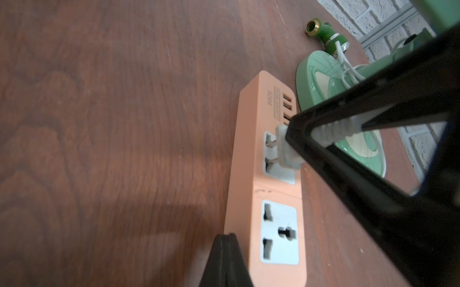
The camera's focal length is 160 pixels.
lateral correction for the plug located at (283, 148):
right
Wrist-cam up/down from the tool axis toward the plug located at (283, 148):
up
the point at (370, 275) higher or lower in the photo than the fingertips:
lower
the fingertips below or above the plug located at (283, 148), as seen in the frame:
below
